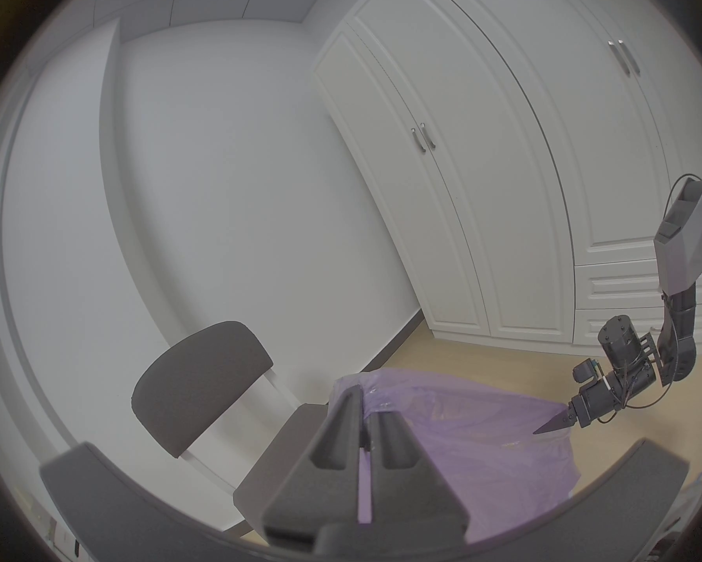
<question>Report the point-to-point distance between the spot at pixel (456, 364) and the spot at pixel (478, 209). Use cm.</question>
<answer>78.0 centimetres.</answer>
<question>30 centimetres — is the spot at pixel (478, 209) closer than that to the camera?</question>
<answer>No.</answer>
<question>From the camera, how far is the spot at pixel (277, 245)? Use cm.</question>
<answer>94.1 centimetres.</answer>
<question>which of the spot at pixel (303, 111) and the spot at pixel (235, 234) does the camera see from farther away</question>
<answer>The spot at pixel (303, 111).</answer>
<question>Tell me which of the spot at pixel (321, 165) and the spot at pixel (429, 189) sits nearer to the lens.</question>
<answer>The spot at pixel (429, 189).</answer>
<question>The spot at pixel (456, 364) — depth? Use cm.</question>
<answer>95.2 centimetres.</answer>
